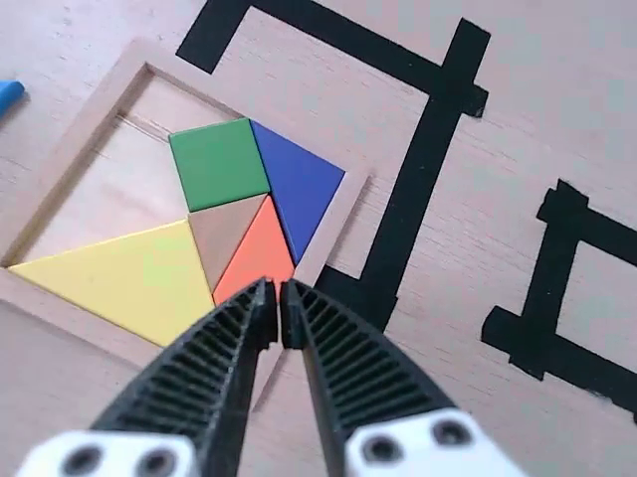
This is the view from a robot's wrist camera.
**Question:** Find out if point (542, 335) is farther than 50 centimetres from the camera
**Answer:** no

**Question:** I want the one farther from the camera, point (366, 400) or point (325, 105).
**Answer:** point (325, 105)

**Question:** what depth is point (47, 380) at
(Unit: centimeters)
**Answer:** 17.2 centimetres

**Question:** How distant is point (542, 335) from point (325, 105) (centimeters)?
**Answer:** 15.0 centimetres

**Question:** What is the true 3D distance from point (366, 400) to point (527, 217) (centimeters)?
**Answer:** 17.4 centimetres

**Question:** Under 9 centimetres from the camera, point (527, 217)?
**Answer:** no

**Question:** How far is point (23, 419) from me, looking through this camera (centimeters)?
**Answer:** 16.8 centimetres

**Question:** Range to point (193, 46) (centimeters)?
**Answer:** 21.2 centimetres

